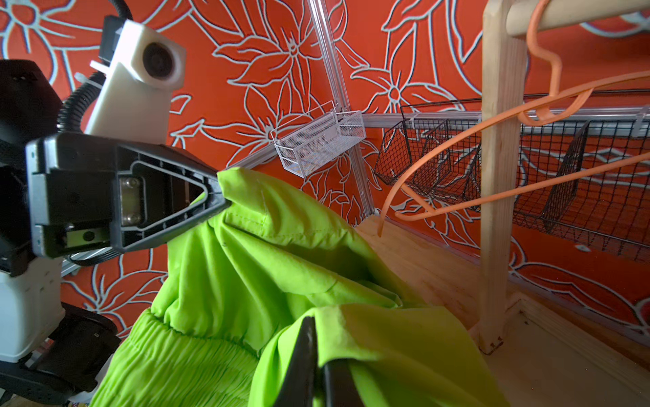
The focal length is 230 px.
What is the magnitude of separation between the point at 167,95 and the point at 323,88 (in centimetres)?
67.7

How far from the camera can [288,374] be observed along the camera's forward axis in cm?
6.4

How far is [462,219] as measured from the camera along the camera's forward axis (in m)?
0.660

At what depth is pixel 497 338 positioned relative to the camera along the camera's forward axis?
466 mm

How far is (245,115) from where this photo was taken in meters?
0.674

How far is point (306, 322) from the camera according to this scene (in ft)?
0.287

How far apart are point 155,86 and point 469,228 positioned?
0.758 metres

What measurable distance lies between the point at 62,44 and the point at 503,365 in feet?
3.515

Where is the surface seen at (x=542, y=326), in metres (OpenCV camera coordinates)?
(0.470, 0.250, 0.474)

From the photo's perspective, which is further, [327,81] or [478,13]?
[327,81]

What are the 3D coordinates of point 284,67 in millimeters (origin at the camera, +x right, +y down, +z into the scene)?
(-104, -374, 698)

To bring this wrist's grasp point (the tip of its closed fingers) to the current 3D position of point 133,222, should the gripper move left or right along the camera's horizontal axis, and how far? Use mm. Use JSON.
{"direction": "left", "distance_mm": 133}

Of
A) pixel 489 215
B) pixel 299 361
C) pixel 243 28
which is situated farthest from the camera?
pixel 243 28

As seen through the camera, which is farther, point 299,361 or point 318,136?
point 318,136

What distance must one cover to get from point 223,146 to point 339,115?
0.406 meters

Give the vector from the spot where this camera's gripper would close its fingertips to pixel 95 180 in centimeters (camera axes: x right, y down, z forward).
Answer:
(-15.3, -6.2, 6.0)

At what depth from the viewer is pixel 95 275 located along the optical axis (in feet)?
1.915

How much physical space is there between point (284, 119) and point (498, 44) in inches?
23.50

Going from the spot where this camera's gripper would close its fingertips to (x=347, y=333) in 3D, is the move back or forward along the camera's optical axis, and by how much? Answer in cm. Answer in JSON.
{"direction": "back", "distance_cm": 1.7}

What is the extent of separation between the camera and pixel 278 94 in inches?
27.90

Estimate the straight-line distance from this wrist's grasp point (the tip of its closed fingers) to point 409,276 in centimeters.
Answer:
67.4

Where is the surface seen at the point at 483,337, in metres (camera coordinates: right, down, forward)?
(0.333, 0.259, 0.455)

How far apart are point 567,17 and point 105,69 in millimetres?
367

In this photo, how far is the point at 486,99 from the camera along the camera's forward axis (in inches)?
9.89

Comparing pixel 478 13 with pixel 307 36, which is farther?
pixel 307 36

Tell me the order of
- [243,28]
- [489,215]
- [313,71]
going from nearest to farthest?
[489,215]
[243,28]
[313,71]

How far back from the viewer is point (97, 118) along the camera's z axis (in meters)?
0.159
